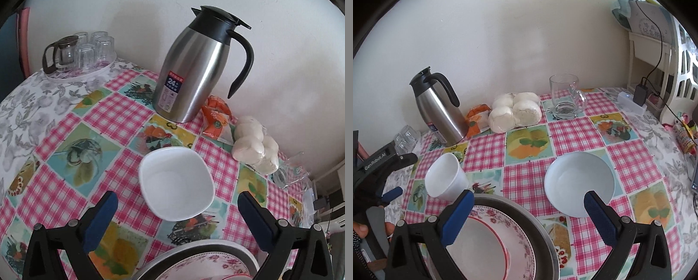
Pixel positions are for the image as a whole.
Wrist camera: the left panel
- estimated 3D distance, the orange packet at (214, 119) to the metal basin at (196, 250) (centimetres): 27.9
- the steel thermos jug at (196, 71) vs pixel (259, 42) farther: pixel (259, 42)
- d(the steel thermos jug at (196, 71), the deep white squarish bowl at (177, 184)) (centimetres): 21.4
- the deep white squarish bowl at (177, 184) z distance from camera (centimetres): 25.5
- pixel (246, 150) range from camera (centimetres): 30.0
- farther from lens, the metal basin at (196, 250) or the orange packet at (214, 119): orange packet
